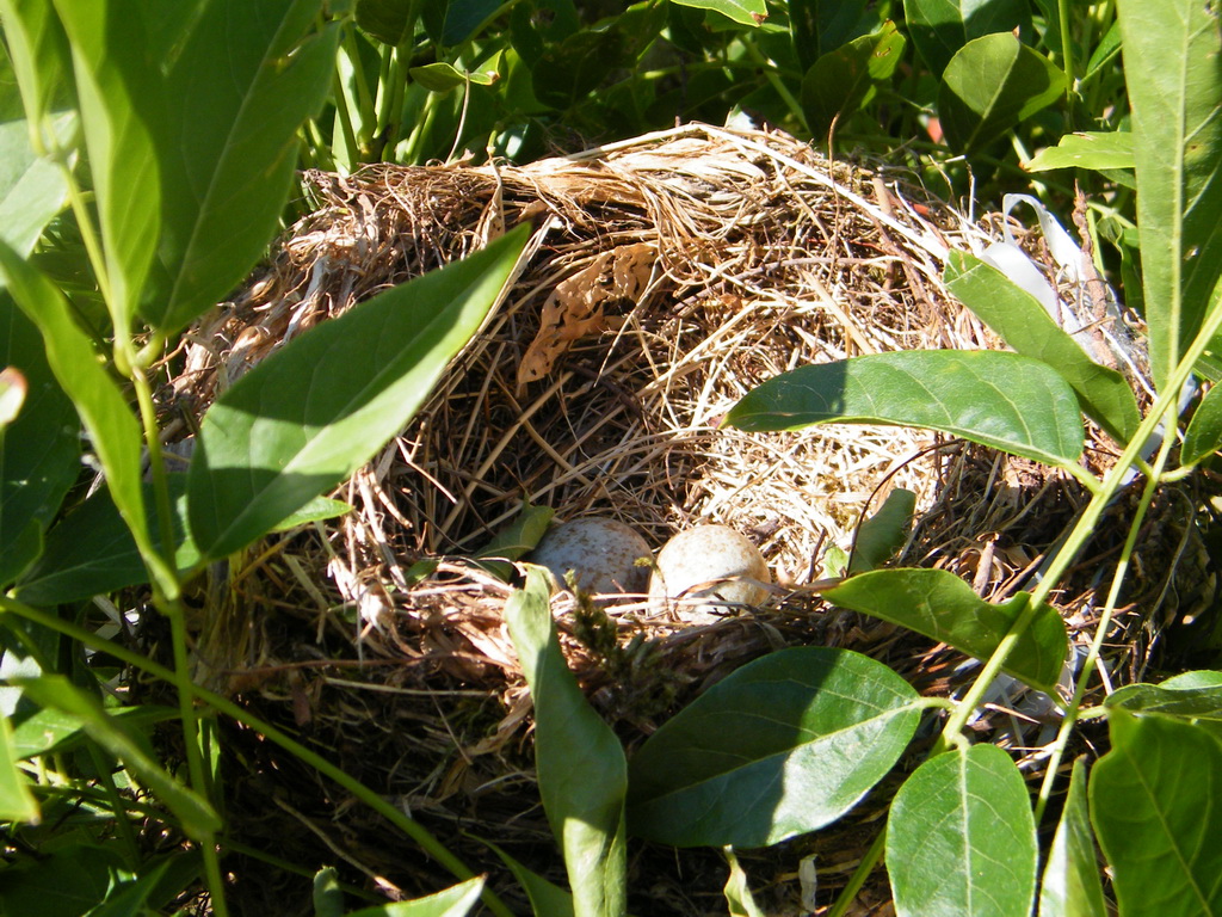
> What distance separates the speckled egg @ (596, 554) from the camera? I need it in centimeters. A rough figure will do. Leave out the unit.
30
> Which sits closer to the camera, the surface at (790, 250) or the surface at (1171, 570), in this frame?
surface at (1171, 570)
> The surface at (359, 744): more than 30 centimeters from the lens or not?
no
